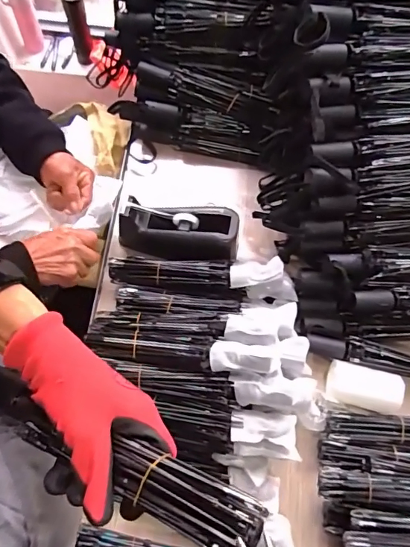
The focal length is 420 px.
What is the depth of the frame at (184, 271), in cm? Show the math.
Endpoints: (109, 273), (283, 272)
Physical span ≈ 27.4 cm
Span in the image = sqrt((283 - 109)^2 + (273 - 272)^2) = 174 px
Distance = focal length * physical span / span in the image = 420 * 27.4 / 174 = 66.1 cm
